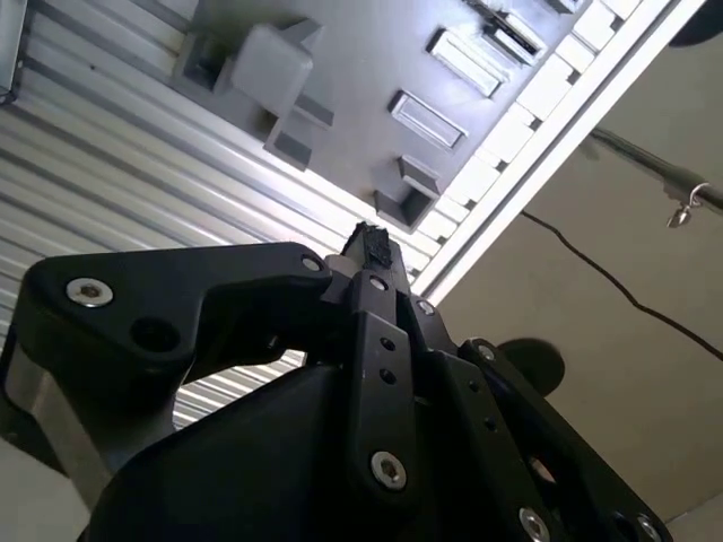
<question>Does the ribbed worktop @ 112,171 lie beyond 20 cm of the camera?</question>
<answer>yes</answer>
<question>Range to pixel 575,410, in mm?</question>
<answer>From the lens, pixel 575,410 is about 1710 mm away.</answer>
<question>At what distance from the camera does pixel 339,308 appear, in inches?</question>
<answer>From the lens, pixel 339,308 is about 4 in away.</answer>
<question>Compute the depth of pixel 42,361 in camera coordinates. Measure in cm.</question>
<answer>From where the picture was taken, pixel 42,361 is about 7 cm away.</answer>
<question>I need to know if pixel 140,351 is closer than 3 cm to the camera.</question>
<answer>no</answer>
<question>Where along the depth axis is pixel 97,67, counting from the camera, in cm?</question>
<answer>Pixel 97,67 appears at a camera distance of 31 cm.</answer>
